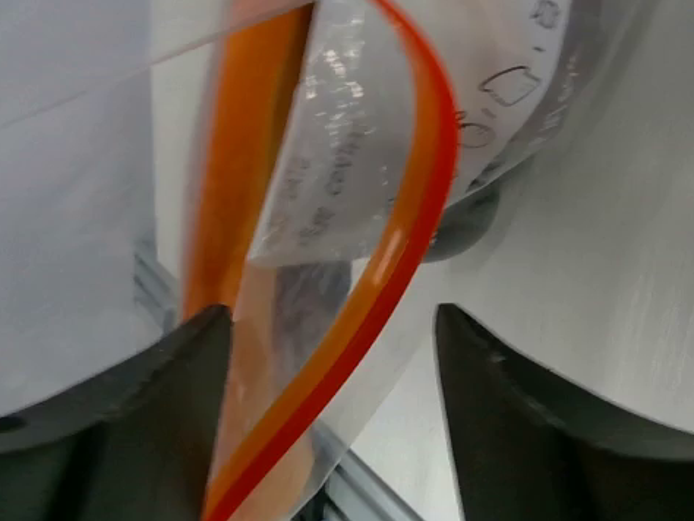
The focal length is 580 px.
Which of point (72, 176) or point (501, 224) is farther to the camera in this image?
point (72, 176)

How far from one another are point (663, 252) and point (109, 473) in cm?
15.8

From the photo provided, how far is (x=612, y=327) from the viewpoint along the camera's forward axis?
0.18m

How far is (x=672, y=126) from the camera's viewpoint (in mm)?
159

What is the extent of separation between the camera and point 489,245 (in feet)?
0.73

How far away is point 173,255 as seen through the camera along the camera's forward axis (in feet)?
1.79

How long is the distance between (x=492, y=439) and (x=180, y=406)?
0.05m

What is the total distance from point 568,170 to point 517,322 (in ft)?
0.20

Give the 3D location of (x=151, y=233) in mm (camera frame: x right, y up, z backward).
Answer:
(-225, 31, -660)

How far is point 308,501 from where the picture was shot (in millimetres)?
369

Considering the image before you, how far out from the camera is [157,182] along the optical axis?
0.55 m

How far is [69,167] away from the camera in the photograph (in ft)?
1.95

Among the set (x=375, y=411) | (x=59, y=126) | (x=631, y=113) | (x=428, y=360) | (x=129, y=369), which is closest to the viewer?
(x=129, y=369)

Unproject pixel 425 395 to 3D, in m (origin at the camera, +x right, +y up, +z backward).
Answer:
(0.036, -0.063, -0.268)

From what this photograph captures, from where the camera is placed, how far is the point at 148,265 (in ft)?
2.06

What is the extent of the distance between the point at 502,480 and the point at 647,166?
0.12 meters
